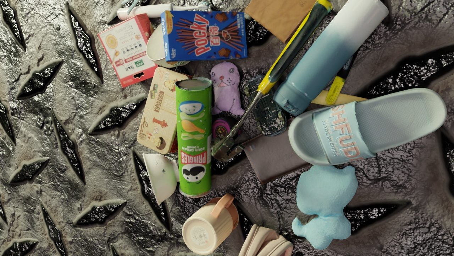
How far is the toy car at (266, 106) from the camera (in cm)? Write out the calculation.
Opposite edges: (253, 77), (277, 134)
Physical span parallel to the image plane ≈ 11.9 cm
Span in pixels = √((277 - 253)² + (134 - 77)²) = 62 px
Focal length ≈ 330 px
Depth = focal length · physical span / span in pixels = 330 · 11.9 / 62 = 63.3 cm
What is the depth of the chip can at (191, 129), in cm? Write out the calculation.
Opposite edges: (193, 78), (193, 197)
Physical span parallel to the image plane ≈ 23.6 cm
Span in pixels = 197 - 78 = 119 px
Depth = focal length · physical span / span in pixels = 330 · 23.6 / 119 = 65.4 cm
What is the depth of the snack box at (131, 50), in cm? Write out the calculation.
Opposite edges: (121, 22), (147, 78)
Physical span parallel to the image plane ≈ 13.7 cm
Span in pixels = √((147 - 121)² + (78 - 22)²) = 62 px
Depth = focal length · physical span / span in pixels = 330 · 13.7 / 62 = 72.9 cm
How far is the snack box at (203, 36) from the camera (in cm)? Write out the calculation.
Opposite edges: (162, 36), (246, 33)
Physical span parallel to the image plane ≈ 15.2 cm
Span in pixels = √((246 - 162)² + (36 - 33)²) = 84 px
Depth = focal length · physical span / span in pixels = 330 · 15.2 / 84 = 59.7 cm
